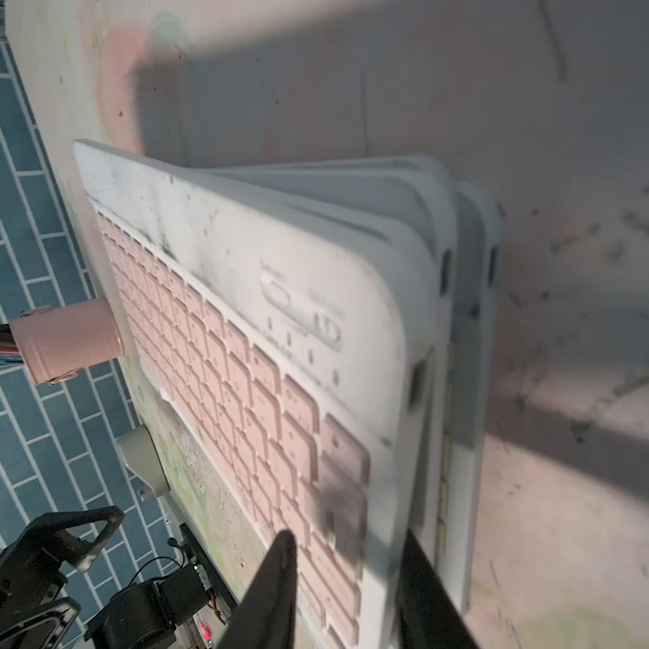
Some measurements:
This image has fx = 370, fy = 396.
Looking down the gripper's axis, how far ahead of the tips is the top keypad @ column 255, row 350?

2.7 centimeters.

Lateral offset, tool tip to the top keypad @ column 255, row 350?

Left 2.3 centimeters.

